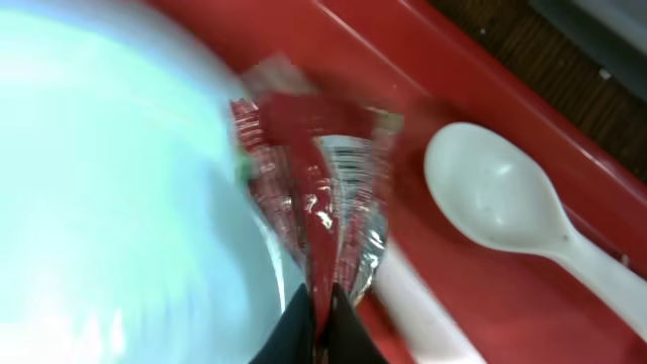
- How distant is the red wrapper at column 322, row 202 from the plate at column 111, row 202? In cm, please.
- 6.9 cm
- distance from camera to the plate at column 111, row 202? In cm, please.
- 10.4 cm
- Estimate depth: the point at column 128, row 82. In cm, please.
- 10.0 cm
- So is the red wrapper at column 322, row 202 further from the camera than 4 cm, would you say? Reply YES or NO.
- YES
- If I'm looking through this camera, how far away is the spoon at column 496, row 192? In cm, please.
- 10.5 cm
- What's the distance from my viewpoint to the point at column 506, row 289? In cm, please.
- 11.4 cm
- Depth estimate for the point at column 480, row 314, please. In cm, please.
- 11.6 cm
